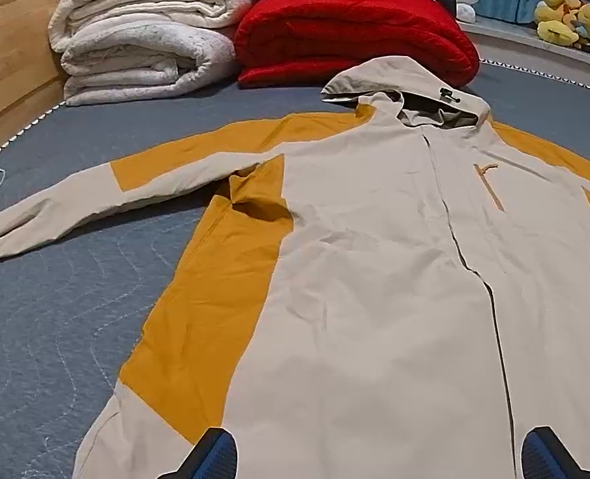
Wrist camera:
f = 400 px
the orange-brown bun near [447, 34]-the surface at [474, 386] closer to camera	Not in the image.
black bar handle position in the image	Not in this picture.
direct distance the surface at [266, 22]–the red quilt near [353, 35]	19.6 cm.
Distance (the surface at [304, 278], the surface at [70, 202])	40.6 cm.
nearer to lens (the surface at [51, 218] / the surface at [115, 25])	The surface at [51, 218].
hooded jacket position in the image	[382, 300]
